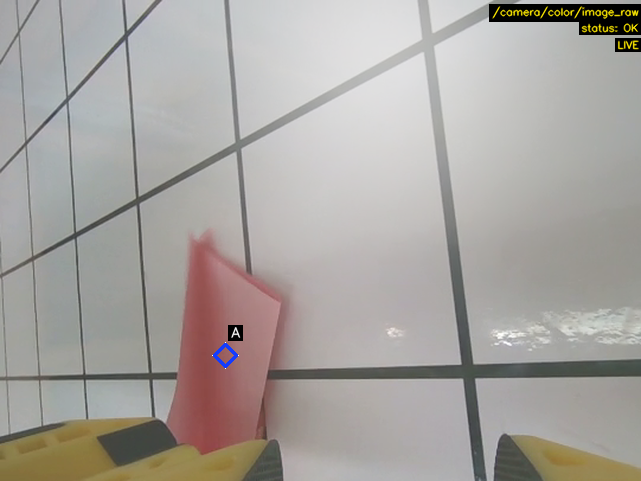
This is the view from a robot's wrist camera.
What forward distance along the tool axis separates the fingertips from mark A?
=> 105 millimetres
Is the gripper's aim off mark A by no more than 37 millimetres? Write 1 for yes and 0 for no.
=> 0
